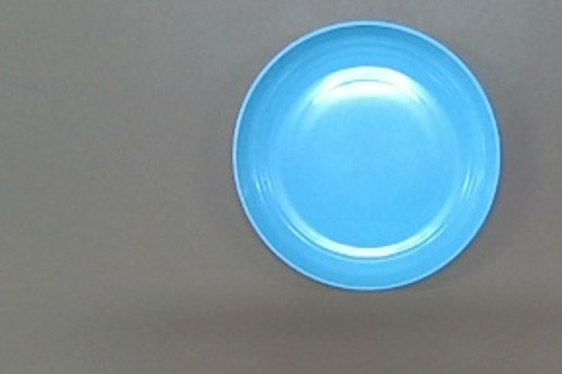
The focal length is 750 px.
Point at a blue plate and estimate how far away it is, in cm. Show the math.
Position in the image: (365, 136)
Edges: (366, 22), (366, 289)
Size in pixels = 289 − 22 = 267 px
Actual size ≈ 19.7 cm
Depth = focal length × actual size ÷ size in pixels = 750 × 19.7 ÷ 267 = 55.3 cm
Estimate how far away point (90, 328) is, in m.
0.604
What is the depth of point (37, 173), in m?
0.578
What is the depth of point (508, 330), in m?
0.610
